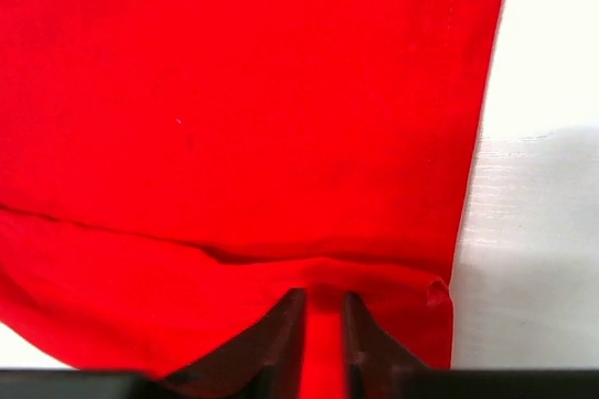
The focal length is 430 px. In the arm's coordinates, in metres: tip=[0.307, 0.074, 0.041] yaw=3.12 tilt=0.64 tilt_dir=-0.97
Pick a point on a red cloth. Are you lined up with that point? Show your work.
Red cloth: at (205, 149)
Spot straight below the gripper: (351, 274)
Error right in the picture ~ -0.066 m
Error up in the picture ~ 0.046 m
Picture right, in the arm's axes = (cos(yaw), sin(yaw)) = (cos(3.12), sin(3.12)) = (-1.000, 0.022)
Picture up, in the arm's axes = (-sin(yaw), cos(yaw)) = (-0.022, -1.000)
Move = error right * picture right + error up * picture up = -0.066 * (-1.000, 0.022) + 0.046 * (-0.022, -1.000) = (0.065, -0.047) m
New position = tip + move = (0.307, 0.074) + (0.065, -0.047) = (0.372, 0.027) m
Distance to move = sqrt(0.065**2 + (-0.047)**2) = 0.080 m
Lined up (within 0.02 m)? 0.080 >= 0.02, so no
